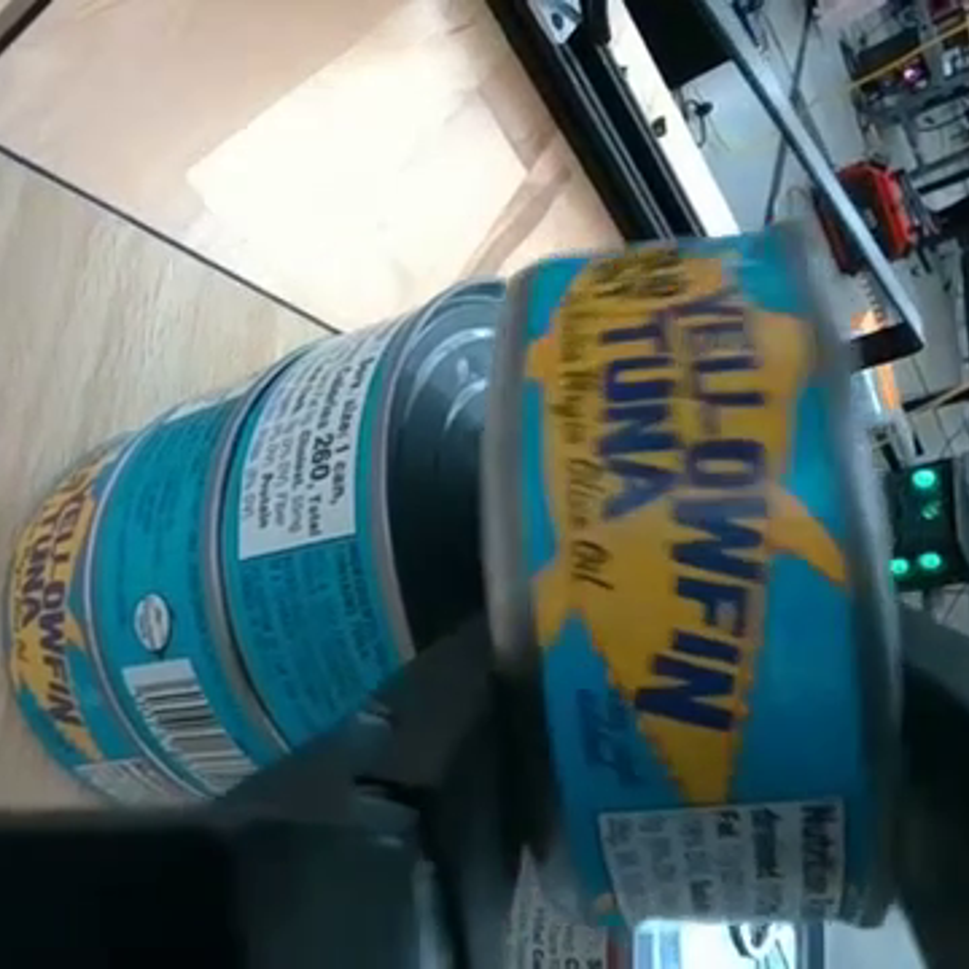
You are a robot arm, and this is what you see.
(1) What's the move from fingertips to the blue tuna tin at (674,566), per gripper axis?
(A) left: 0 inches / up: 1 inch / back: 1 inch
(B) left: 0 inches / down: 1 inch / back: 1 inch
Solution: (A) left: 0 inches / up: 1 inch / back: 1 inch
